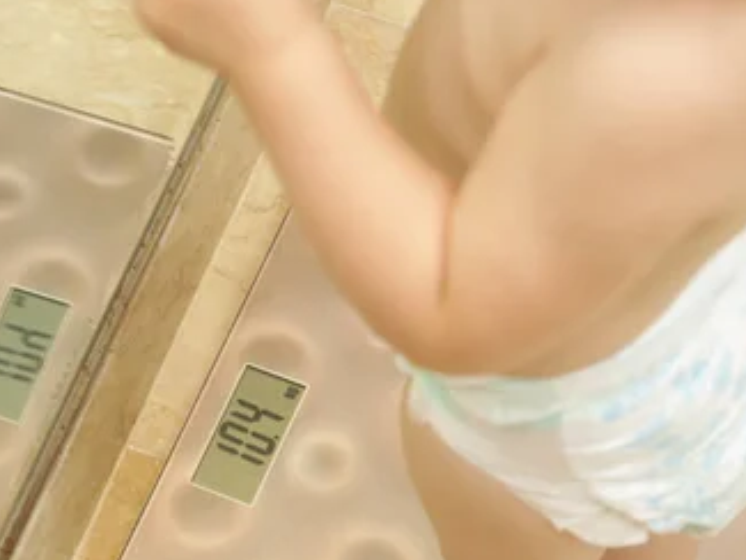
### Depth of the diaper @ (x=653, y=405) from the viewer?
[A] 87.0 cm
[B] 40.6 cm
A

### What's the depth of the digital display on scale @ (x=249, y=434) in this frame?
[A] 131.3 cm
[B] 73.4 cm
A

### How much distance lies between the diaper @ (x=653, y=405) and the digital display on scale @ (x=249, y=434), point to point?
[A] 197.4 cm
[B] 95.5 cm
[C] 46.2 cm
C

### distance from camera to point (x=519, y=294)?
[A] 78.3 cm
[B] 42.1 cm
A

### Point (x=659, y=1) or point (x=205, y=129), farther from camera?
[A] point (x=659, y=1)
[B] point (x=205, y=129)
B

### Guess how far point (x=306, y=111) is from the lens.
[A] 80.7 cm
[B] 40.7 cm
[C] 10.4 cm
[D] 20.6 cm
A

